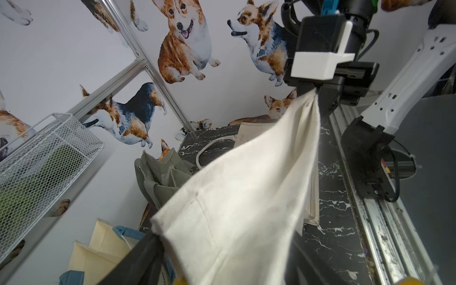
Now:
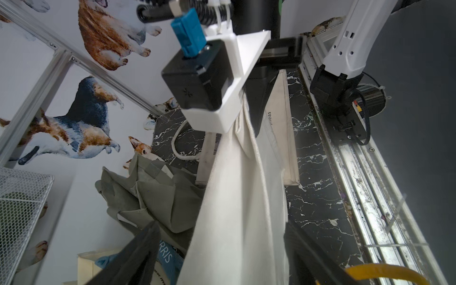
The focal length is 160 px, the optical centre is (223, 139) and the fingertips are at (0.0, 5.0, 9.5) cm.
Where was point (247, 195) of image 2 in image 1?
[288, 165]
